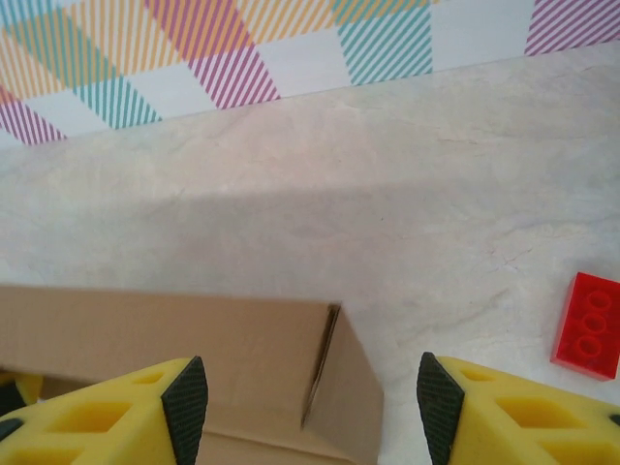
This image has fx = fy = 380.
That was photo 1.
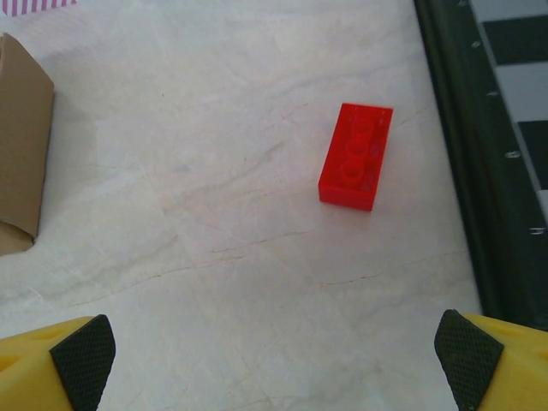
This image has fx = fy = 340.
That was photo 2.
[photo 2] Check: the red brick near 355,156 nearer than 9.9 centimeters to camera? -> No.
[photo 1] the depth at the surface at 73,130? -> 55.3 centimeters.
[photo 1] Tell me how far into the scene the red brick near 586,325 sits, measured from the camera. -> 24.9 centimeters.
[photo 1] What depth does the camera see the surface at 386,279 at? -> 32.6 centimeters.
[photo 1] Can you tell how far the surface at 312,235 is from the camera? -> 36.7 centimeters.
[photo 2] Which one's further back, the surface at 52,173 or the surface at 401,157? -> The surface at 52,173.
